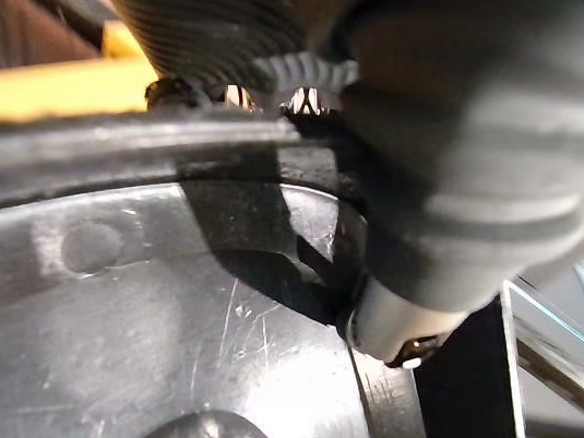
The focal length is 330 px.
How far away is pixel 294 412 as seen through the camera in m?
0.096

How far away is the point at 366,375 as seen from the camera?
105mm

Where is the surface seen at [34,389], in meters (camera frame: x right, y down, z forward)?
(-0.059, 0.039, 0.073)

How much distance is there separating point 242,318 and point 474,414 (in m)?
0.082

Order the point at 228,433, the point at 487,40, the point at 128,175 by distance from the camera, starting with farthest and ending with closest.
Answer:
the point at 228,433 > the point at 128,175 > the point at 487,40

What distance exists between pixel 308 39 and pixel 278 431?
4.02 inches

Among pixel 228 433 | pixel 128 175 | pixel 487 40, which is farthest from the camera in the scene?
pixel 228 433

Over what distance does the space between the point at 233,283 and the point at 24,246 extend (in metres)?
0.046

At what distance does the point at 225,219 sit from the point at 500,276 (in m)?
0.060

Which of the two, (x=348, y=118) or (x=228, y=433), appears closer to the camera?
(x=348, y=118)

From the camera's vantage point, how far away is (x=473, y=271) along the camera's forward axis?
0.059m

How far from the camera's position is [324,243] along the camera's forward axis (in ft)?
0.299

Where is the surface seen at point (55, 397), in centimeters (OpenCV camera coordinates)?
(-5.5, 4.1, 7.5)

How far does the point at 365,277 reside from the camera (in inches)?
3.06

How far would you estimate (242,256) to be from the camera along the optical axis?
0.092 m

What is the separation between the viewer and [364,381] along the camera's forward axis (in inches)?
4.11

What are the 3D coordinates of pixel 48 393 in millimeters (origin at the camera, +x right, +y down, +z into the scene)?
(-56, 40, 74)

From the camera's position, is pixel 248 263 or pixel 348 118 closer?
pixel 348 118

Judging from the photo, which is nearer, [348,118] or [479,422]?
[348,118]

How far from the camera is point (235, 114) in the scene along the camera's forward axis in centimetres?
6.4

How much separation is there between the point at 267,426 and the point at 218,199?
0.224 ft

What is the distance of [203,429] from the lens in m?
0.085

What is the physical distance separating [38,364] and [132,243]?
36mm
